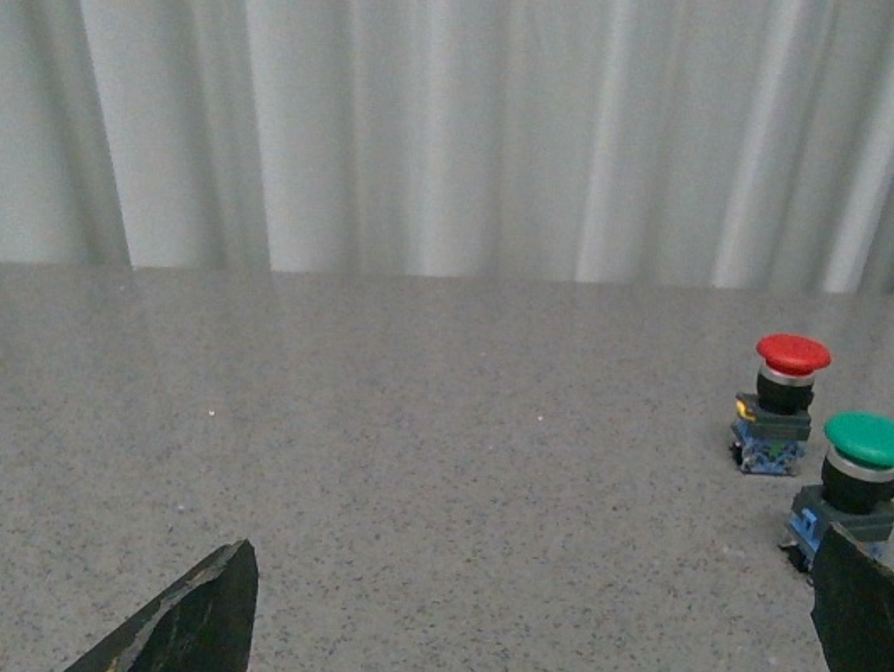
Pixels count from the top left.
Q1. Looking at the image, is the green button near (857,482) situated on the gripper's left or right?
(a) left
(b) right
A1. (b)

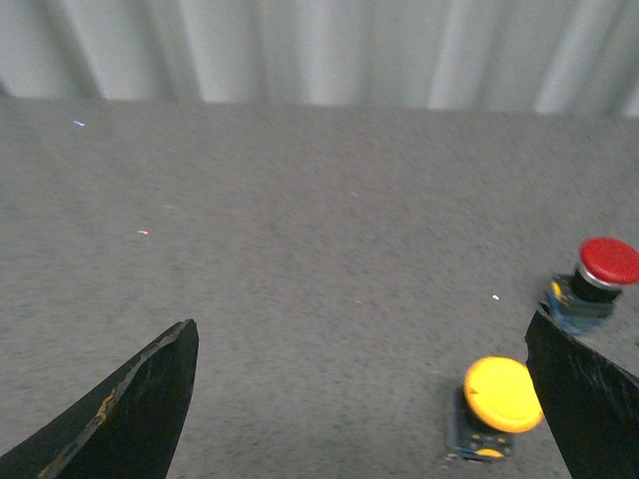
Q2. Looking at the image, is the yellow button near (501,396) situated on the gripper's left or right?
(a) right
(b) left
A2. (a)

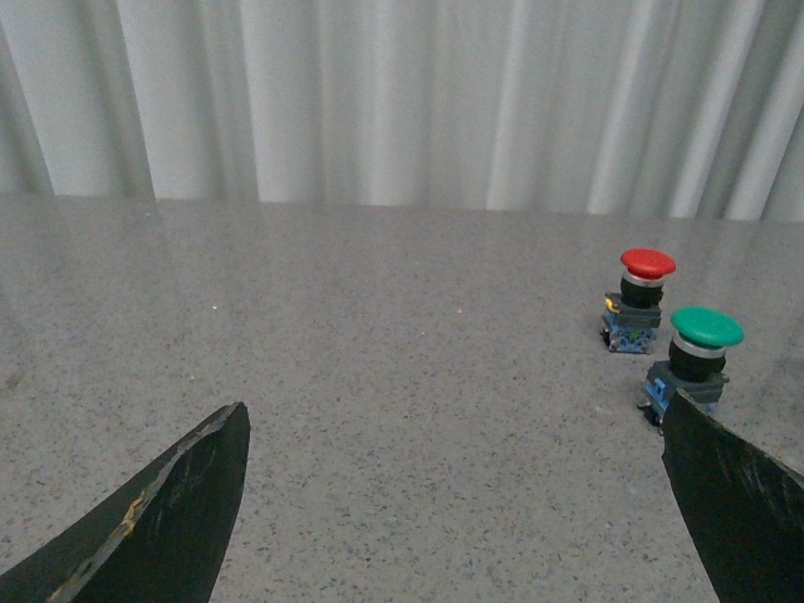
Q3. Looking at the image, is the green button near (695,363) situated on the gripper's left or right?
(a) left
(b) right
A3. (b)

